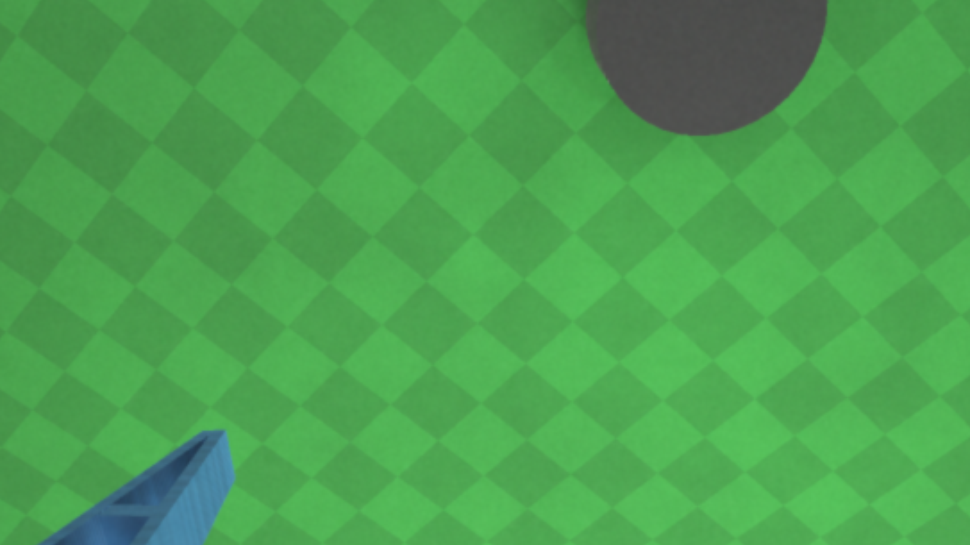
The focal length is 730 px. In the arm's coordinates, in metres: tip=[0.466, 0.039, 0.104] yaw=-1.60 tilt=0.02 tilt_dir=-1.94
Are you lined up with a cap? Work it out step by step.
Cap: pixel (706, 24)
Going straight down, the gripper lands at: (557, 194)
Offset right in the picture ≈ 0.028 m
Offset up in the picture ≈ 0.044 m
Picture right, in the arm's axes = (cos(yaw), sin(yaw)) = (cos(-1.60), sin(-1.60)) = (-0.029, -1.000)
Picture up, in the arm's axes = (-sin(yaw), cos(yaw)) = (1.000, -0.029)
Move = offset right × picture right + offset up × picture up = 0.028 × (-0.029, -1.000) + 0.044 × (1.000, -0.029) = (0.043, -0.029) m
New position = tip + move = (0.466, 0.039) + (0.043, -0.029) = (0.509, 0.010) m
Length of the move = √(0.043² + (-0.029)²) = 0.052 m
Lined up (within 0.02 m)? 0.052 ≥ 0.02, so no
